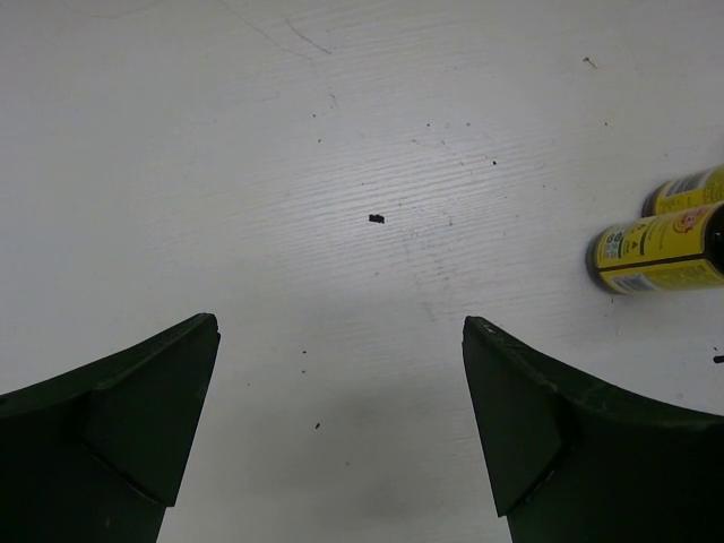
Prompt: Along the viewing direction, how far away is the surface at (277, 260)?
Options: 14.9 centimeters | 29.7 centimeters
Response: 29.7 centimeters

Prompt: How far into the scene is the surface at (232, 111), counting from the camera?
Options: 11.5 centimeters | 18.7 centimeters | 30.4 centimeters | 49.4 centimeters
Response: 30.4 centimeters

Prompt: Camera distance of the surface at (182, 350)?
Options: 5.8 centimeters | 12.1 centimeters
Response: 12.1 centimeters

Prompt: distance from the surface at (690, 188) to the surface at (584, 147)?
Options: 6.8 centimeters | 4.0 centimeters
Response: 6.8 centimeters

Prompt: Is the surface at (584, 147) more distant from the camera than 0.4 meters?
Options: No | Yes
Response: No

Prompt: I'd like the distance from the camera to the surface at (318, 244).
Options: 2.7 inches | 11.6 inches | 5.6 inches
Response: 11.6 inches

